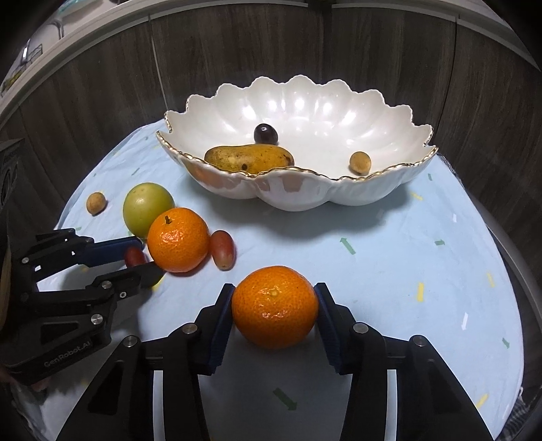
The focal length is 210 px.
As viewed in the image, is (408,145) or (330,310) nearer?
(330,310)

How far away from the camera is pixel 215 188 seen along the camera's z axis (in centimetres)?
13.3

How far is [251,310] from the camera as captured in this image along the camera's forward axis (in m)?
0.09

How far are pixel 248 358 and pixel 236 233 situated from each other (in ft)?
0.30

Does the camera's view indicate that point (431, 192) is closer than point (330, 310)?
No

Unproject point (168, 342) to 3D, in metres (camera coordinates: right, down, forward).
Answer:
(-0.040, 0.041, 0.064)

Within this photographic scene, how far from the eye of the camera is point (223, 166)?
0.481ft

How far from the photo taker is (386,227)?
15.6 centimetres

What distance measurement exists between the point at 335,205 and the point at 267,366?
13.6 centimetres

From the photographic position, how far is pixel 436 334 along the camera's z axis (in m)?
0.10

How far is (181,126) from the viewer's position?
0.617 feet

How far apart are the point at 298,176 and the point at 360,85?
19.05 inches

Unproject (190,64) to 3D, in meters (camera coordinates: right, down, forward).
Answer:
(-0.190, -0.383, 0.329)

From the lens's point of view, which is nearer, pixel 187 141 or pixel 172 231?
pixel 172 231

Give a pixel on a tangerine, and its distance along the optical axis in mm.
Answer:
(275,307), 89 mm

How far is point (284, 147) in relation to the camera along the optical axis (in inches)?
9.01

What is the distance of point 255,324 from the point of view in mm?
89
